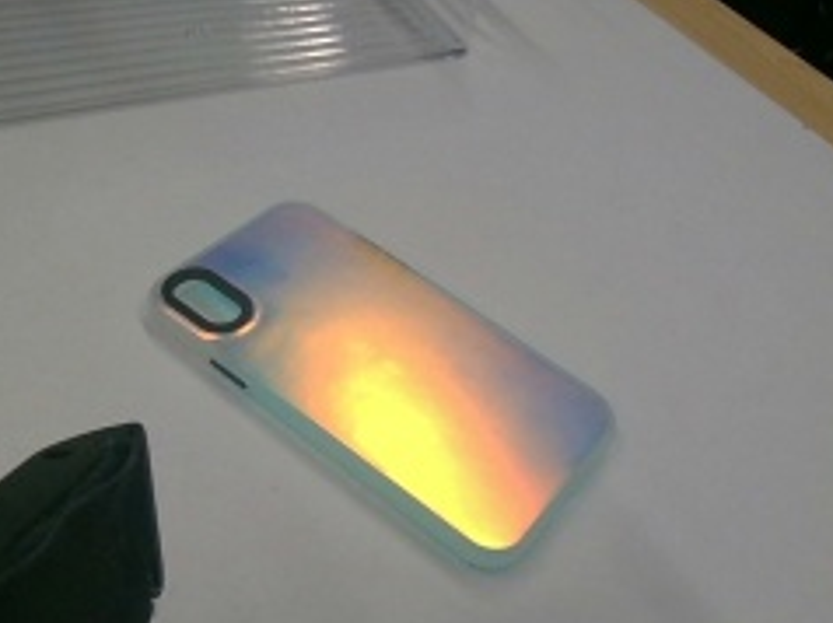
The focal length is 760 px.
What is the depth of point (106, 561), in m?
0.075
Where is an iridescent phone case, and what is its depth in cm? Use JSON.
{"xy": [467, 428], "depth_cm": 23.8}
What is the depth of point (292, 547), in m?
0.209
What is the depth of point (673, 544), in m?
0.227
